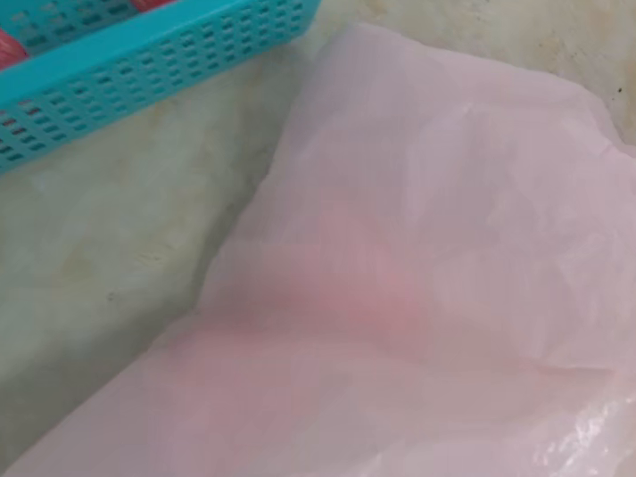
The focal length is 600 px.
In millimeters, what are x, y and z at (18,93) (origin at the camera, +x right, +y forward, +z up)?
(-109, 296, 54)

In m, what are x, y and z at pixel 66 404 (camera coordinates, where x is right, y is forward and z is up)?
(-0.113, 0.359, -0.077)

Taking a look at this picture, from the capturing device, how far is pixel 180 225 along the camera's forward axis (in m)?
0.383

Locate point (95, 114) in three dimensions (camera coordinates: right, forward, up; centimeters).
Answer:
(-10.6, 37.5, 6.1)

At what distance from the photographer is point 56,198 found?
38.8 cm

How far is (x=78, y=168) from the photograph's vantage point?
0.393 metres

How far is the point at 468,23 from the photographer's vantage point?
0.424m

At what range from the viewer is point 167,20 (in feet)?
1.006

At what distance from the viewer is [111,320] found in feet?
1.213

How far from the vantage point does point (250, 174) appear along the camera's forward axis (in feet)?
1.283

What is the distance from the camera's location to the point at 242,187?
0.389 meters

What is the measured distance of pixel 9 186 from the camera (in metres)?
0.390
